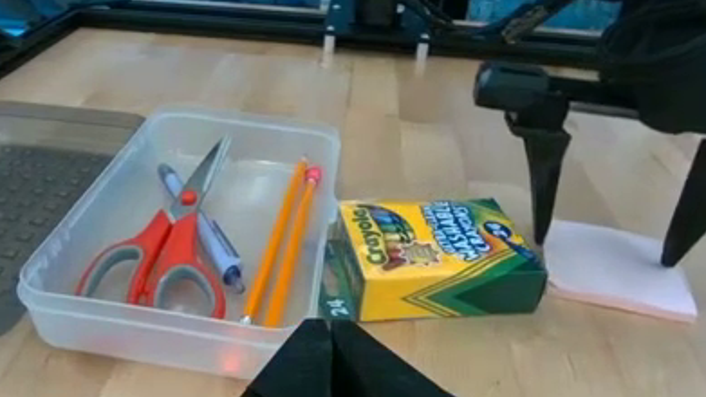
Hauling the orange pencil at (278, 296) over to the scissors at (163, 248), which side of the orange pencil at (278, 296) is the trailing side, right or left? right
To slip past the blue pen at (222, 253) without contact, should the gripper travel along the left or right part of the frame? right
